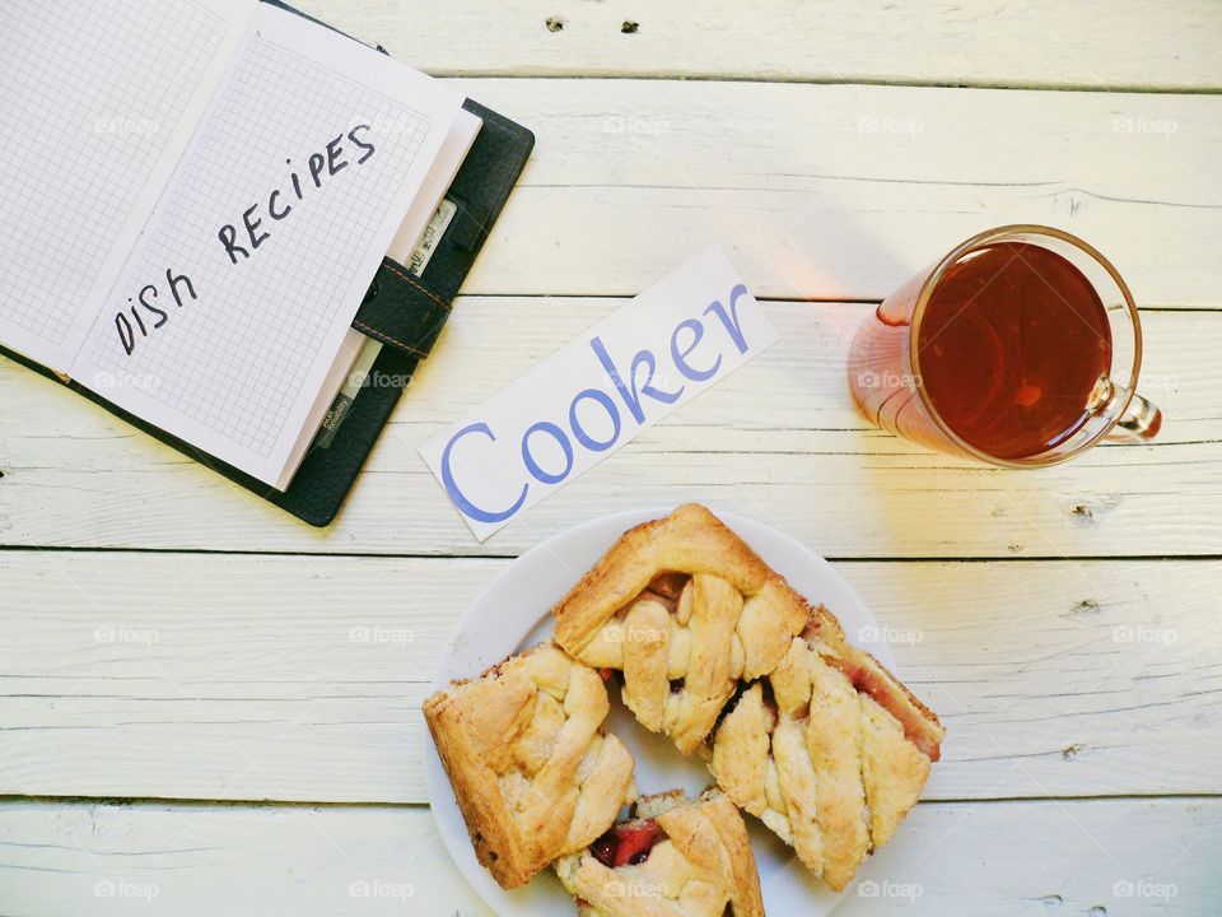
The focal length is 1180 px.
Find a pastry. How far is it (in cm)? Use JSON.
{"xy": [828, 750], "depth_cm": 43.4}
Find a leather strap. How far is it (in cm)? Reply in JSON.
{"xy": [402, 311], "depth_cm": 47.2}
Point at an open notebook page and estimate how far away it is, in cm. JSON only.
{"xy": [396, 254], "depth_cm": 47.9}
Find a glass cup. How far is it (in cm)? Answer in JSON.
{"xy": [905, 352], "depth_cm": 42.3}
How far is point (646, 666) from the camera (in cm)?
43.5
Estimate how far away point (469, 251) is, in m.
0.49
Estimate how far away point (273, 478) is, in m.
0.48
